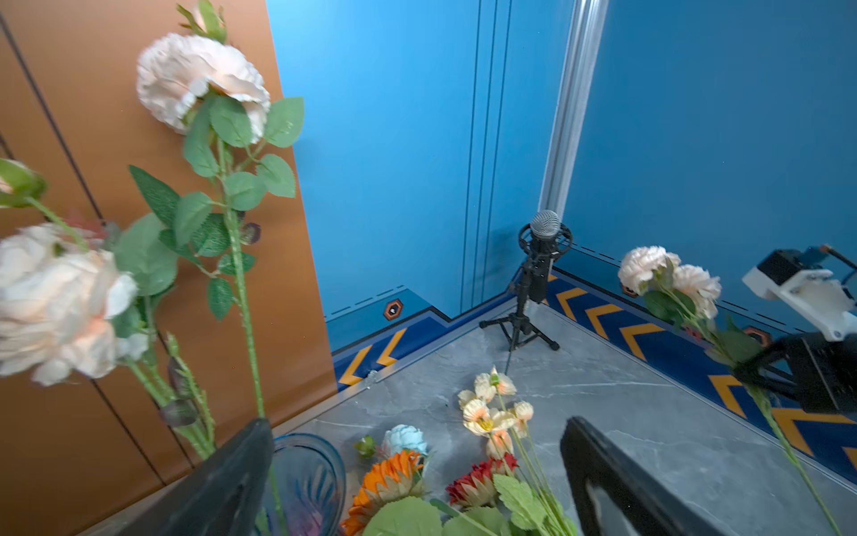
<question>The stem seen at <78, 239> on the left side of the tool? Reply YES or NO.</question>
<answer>YES</answer>
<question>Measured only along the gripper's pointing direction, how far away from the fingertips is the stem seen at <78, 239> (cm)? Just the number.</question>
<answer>11.6</answer>
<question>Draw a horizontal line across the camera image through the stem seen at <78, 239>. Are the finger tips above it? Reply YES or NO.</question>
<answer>NO</answer>
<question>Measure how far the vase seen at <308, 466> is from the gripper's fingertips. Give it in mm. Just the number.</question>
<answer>218</answer>
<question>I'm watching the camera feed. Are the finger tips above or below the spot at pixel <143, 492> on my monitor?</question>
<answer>above</answer>
